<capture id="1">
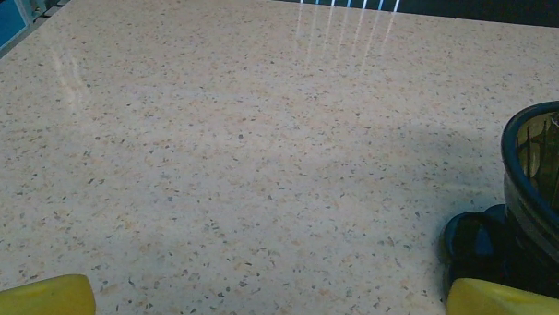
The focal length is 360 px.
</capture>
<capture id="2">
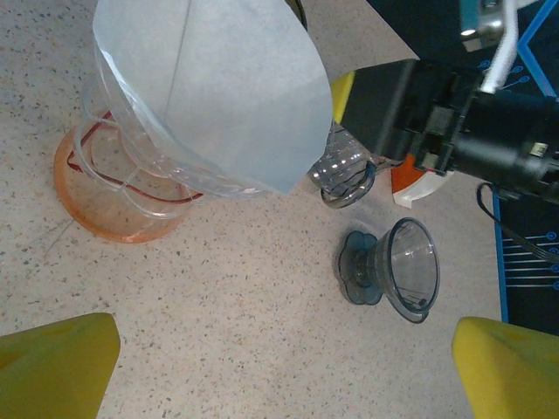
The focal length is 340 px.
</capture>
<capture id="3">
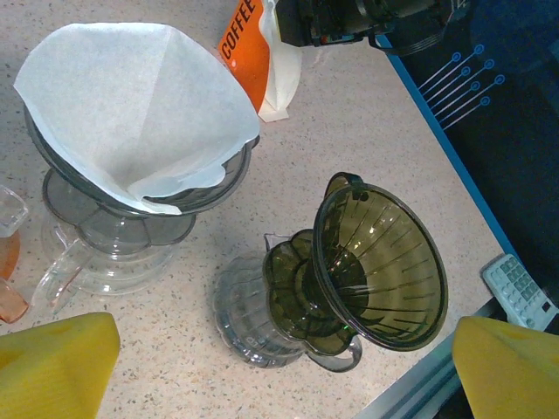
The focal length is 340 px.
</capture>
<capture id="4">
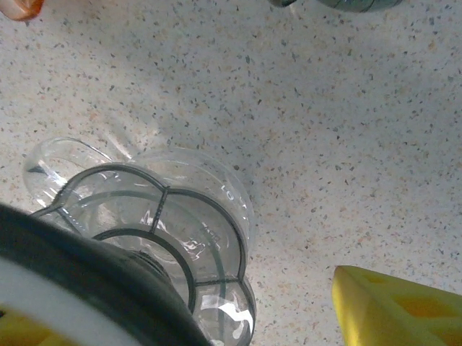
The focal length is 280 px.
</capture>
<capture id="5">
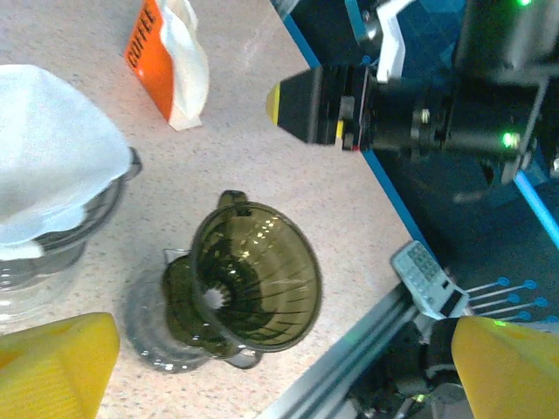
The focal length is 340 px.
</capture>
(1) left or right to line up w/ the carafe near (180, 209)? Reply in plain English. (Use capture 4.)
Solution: Left, no doubt.
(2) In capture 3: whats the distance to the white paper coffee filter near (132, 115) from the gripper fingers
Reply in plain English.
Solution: Close to 6.3 in.
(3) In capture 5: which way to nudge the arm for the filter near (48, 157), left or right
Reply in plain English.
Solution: Left, judging by the image.
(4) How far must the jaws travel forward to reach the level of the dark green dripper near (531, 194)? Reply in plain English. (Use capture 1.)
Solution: Something like 1.5 in.
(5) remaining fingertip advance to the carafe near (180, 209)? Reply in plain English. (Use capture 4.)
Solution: Around 0.6 in forward.
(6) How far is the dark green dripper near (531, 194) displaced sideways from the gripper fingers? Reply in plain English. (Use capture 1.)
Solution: 3.6 in right, roughly.
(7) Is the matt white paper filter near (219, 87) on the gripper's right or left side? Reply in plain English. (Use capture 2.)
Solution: My answer: left.
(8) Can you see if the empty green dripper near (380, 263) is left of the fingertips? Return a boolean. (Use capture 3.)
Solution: False
